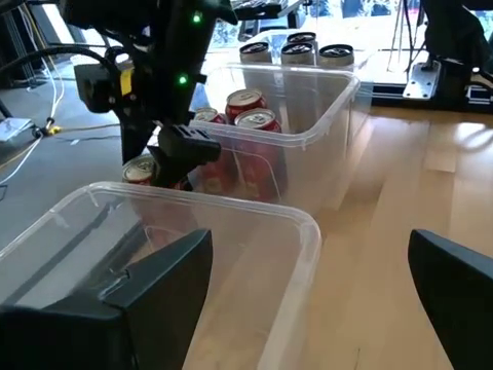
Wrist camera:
[request] What's the straight-line gap from fingertip to the red soda can at (219, 173)? Roughly is fine.
[reply] Estimated at 0.36 meters.
